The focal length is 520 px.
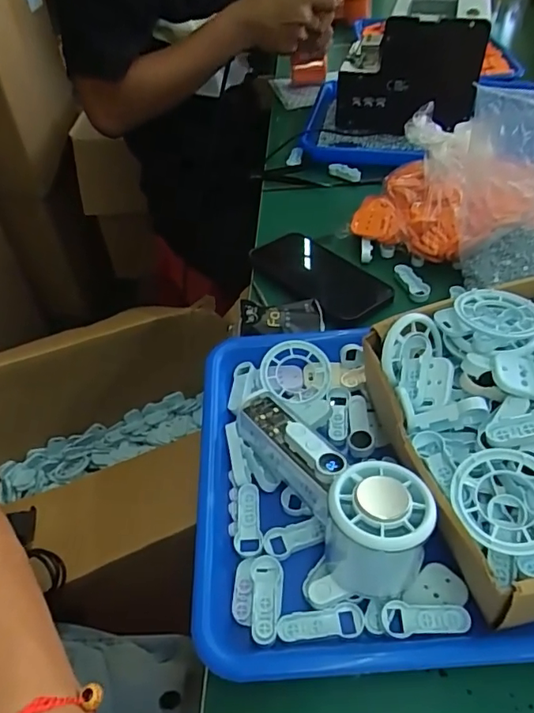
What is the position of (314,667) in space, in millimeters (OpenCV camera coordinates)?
(25, 165, 273)

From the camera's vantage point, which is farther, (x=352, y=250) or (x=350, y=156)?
(x=350, y=156)

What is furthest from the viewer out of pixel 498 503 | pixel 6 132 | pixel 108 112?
pixel 6 132

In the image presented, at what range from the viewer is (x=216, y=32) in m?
0.686

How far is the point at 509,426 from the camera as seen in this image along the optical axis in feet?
0.974

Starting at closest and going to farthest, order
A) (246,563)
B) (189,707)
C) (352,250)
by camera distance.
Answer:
(246,563) < (189,707) < (352,250)

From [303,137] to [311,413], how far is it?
43.2 centimetres

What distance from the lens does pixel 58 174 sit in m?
1.485

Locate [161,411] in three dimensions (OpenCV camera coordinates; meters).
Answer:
(-0.186, 0.097, 0.910)

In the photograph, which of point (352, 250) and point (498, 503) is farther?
point (352, 250)

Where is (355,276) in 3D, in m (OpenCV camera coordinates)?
(0.089, -0.081, 0.523)

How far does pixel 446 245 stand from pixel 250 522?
0.311 m

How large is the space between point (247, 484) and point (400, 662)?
14.5 cm

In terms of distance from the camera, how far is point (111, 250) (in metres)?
1.449

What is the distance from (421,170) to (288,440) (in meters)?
0.360

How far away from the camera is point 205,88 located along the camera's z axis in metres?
0.771

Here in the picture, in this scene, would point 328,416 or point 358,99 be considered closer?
point 328,416

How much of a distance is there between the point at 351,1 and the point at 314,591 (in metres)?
1.053

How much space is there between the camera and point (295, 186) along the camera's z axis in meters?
0.645

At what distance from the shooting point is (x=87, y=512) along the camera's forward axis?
1.935ft

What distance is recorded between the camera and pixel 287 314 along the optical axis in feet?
1.495

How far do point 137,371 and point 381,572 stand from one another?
2.070 feet

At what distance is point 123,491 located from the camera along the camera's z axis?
0.618 meters
